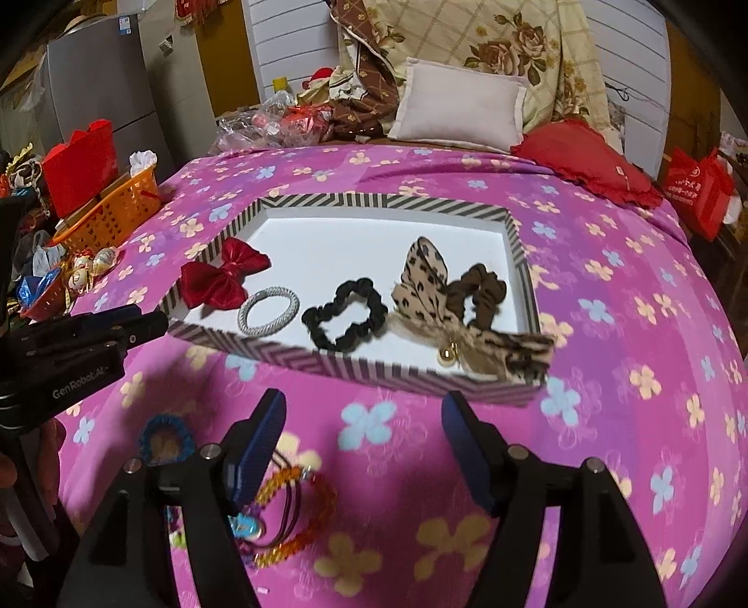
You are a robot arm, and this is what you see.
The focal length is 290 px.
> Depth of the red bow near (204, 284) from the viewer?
254 mm.
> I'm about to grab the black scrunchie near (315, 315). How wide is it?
63 mm.
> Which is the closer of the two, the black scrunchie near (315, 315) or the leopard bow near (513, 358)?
The leopard bow.
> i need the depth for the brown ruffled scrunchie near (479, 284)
226 mm.
